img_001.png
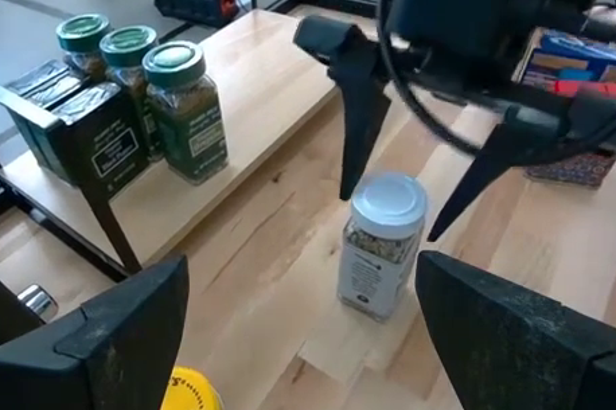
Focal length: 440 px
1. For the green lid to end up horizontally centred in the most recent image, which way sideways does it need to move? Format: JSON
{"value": "right"}
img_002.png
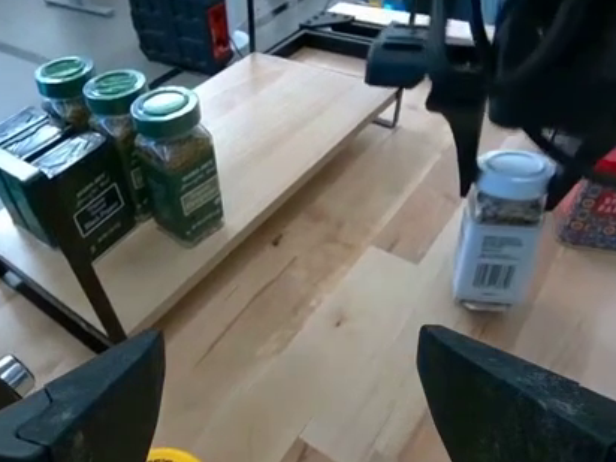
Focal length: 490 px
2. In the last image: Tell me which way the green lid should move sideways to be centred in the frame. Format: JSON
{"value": "right"}
